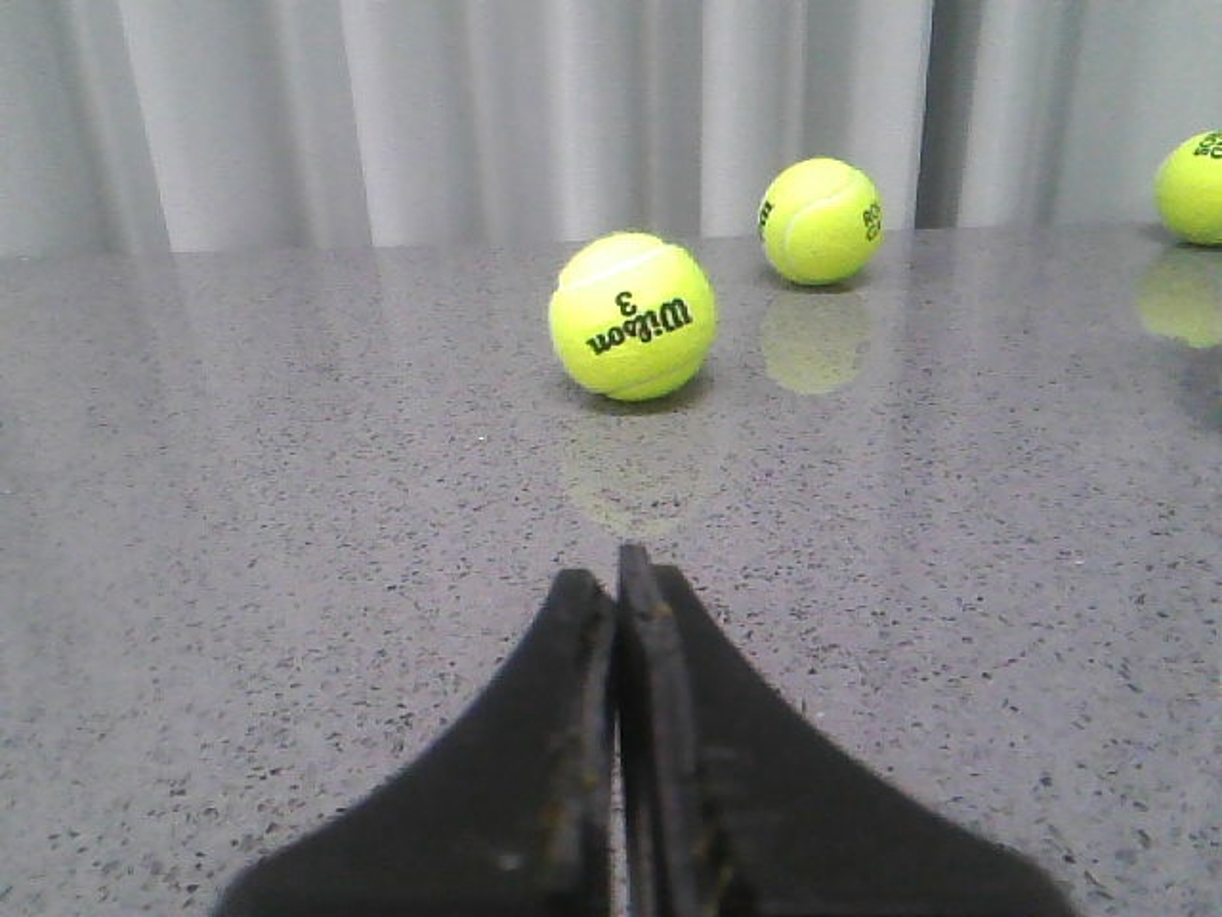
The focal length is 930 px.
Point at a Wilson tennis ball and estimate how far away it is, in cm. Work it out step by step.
Position in the image: (1190, 172)
Endpoints: (1188, 140), (1188, 239)
Size in pixels = 239 - 140 = 99 px
Real size ≈ 5.7 cm
Depth = focal length · real size / size in pixels = 930 · 5.7 / 99 = 53.5 cm
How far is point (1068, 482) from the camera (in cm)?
30.8
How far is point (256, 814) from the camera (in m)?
0.197
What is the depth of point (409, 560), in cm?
28.3
